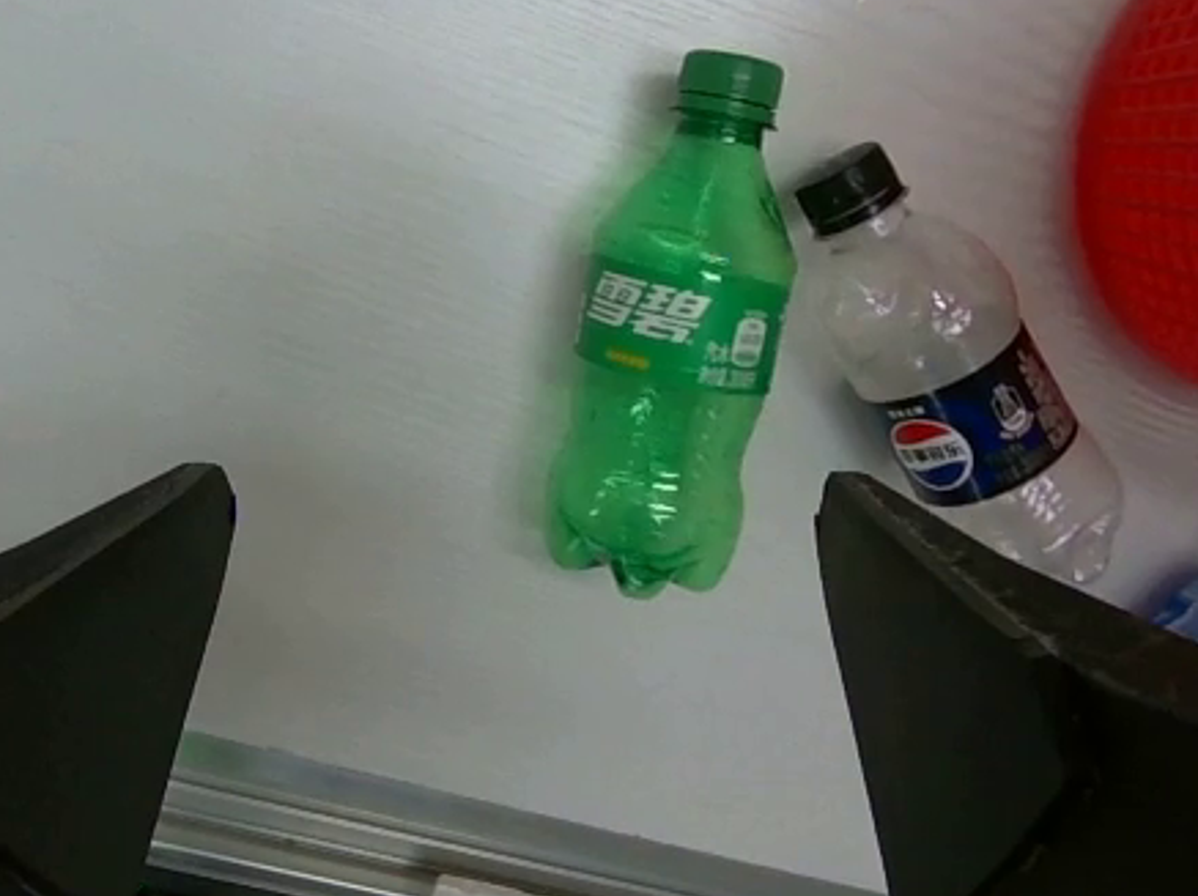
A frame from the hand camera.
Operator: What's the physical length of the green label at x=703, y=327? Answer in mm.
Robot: 56 millimeters or so.
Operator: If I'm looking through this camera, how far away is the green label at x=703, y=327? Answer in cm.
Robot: Maybe 29.6 centimeters.
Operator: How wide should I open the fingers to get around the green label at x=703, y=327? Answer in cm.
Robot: Approximately 3.0 centimeters.
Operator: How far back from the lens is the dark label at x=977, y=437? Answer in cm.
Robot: Looks like 32.4 centimeters.
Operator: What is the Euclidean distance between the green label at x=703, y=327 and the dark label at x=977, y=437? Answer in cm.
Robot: Around 9.6 centimeters.
